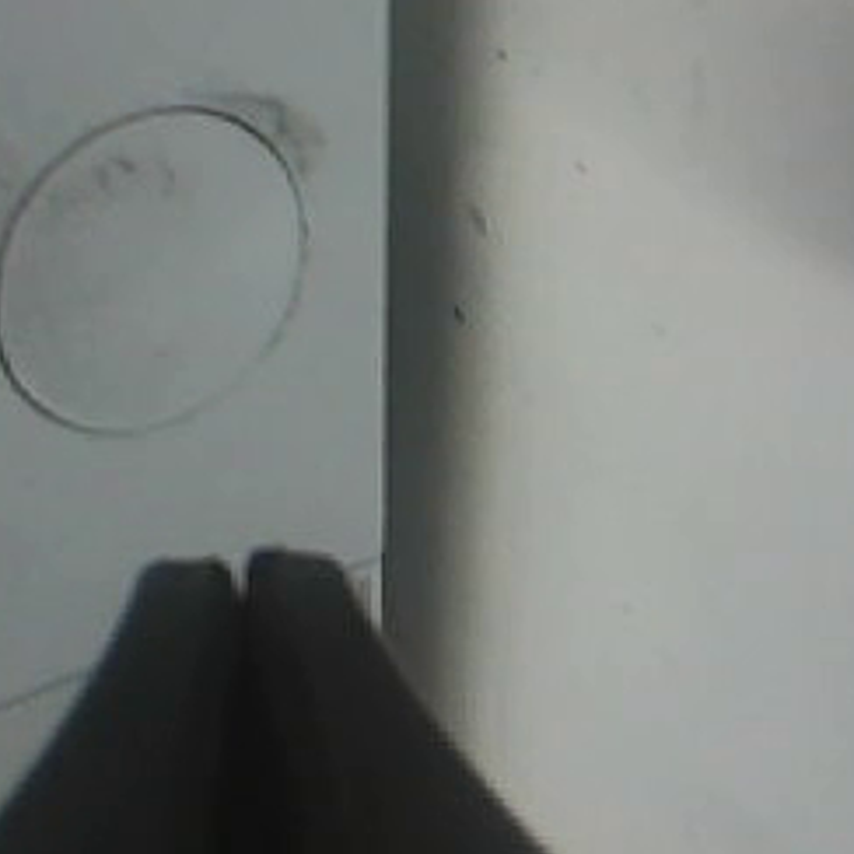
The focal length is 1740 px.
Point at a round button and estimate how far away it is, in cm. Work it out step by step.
Position in the image: (152, 260)
Edges: (26, 391), (269, 148)
Apparent size = √((269 - 26)² + (391 - 148)²) = 344 px
Actual size ≈ 3.4 cm
Depth = focal length · actual size / apparent size = 1740 · 3.4 / 344 = 17.2 cm
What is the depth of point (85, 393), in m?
0.177
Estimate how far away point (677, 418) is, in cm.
18.2
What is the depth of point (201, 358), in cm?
18.3
